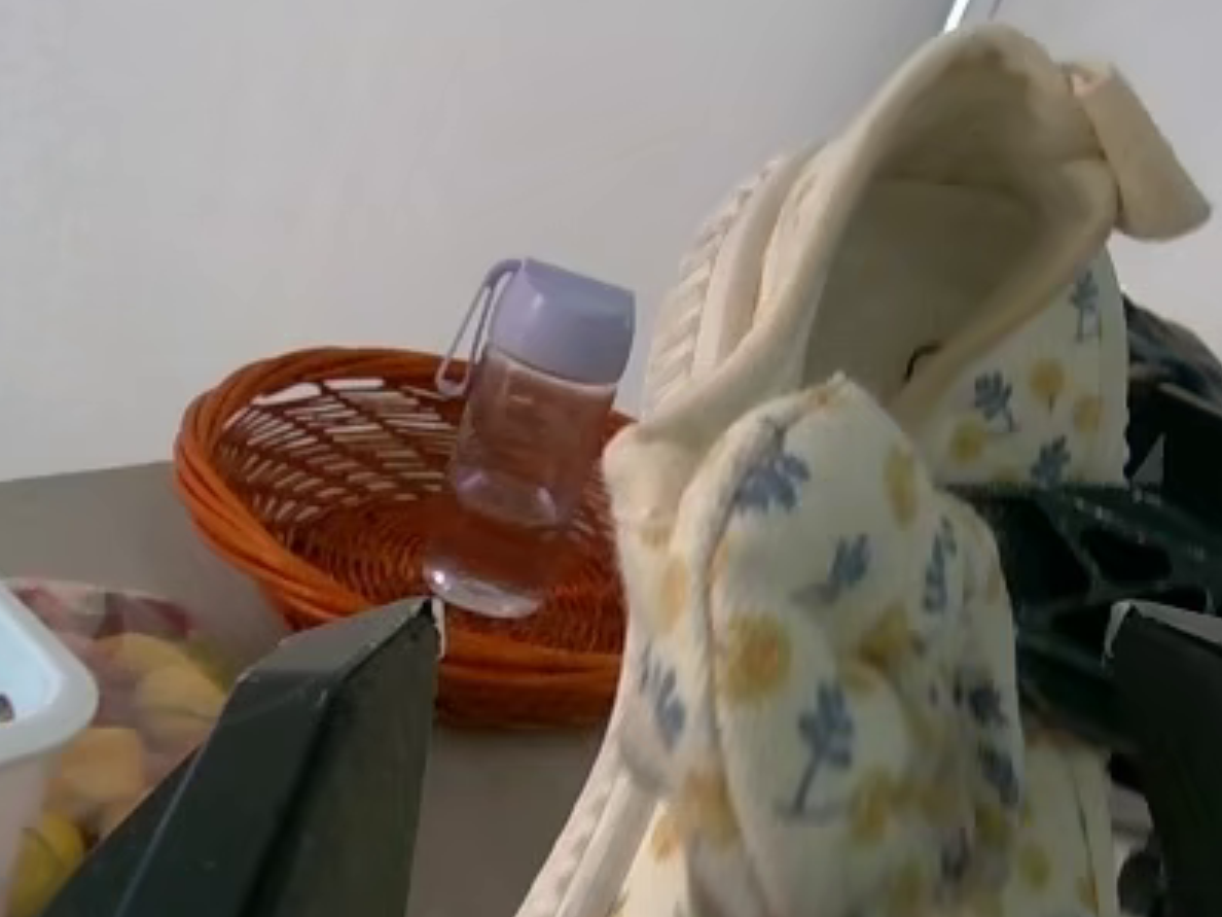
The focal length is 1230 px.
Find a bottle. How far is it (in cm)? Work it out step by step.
Pixel: (550, 331)
Edge pixels: (455, 602), (566, 271)
Span in the image = √((566 - 455)² + (602 - 271)²) = 349 px
Real span ≈ 15.1 cm
Distance = focal length · real span / span in the image = 1230 · 15.1 / 349 = 53.2 cm
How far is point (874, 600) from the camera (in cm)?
9.3
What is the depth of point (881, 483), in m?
0.09
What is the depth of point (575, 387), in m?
0.52
